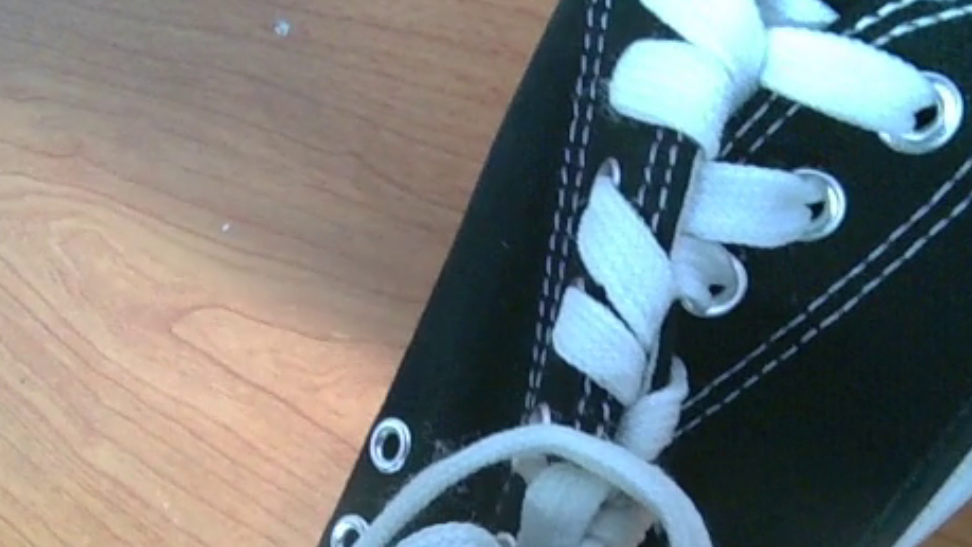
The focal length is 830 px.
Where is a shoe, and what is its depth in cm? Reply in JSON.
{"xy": [816, 219], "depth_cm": 10.7}
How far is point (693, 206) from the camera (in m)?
0.101
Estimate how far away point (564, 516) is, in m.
0.090
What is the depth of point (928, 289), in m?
0.102
